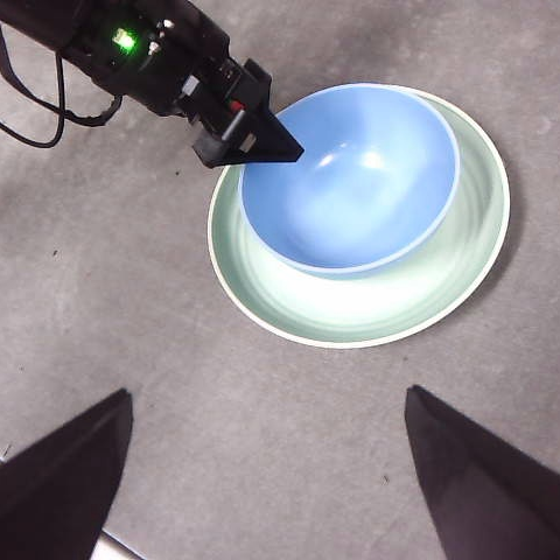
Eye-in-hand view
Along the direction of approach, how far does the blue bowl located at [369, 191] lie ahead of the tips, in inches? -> About 10.7 inches
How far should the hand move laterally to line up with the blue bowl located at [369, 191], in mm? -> Right 73 millimetres
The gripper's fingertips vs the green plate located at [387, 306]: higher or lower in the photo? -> Lower
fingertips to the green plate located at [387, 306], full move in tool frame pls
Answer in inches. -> Right 3.0 inches, then down 2.7 inches, then forward 8.1 inches
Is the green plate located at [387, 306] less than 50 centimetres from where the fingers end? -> Yes
